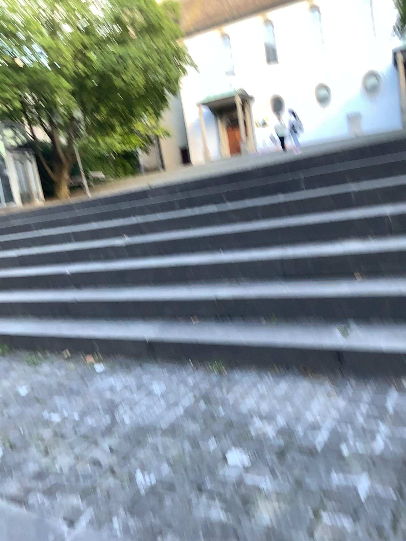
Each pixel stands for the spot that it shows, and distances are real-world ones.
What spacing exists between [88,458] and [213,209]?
269 cm

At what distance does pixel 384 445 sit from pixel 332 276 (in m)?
1.18

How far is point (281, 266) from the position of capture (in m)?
2.92

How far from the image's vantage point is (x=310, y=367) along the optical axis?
7.25 feet

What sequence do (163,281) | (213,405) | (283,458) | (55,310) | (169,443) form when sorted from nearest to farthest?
(283,458), (169,443), (213,405), (163,281), (55,310)

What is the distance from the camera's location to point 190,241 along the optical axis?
12.4ft

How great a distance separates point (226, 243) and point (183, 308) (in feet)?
2.45

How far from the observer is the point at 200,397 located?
2.19 metres

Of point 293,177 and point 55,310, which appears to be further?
point 293,177

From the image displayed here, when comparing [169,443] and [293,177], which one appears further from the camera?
[293,177]

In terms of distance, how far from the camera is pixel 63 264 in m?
4.42

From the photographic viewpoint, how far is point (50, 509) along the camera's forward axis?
1521 millimetres

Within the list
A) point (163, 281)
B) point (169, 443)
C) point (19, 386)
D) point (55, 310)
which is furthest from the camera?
point (55, 310)

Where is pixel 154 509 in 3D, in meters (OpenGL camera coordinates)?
(-0.15, -0.78, -1.44)

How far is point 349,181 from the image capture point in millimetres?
3539

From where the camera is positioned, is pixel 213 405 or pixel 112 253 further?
pixel 112 253

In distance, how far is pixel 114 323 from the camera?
3205 mm

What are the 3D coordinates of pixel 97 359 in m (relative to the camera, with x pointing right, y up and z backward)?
(-0.70, -0.63, -3.00)

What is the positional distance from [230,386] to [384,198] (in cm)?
181

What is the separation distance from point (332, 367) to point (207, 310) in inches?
37.2

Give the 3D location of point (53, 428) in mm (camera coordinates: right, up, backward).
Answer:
(-704, -777, -2127)

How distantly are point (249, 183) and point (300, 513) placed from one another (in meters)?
3.34

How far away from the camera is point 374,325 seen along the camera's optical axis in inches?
87.2
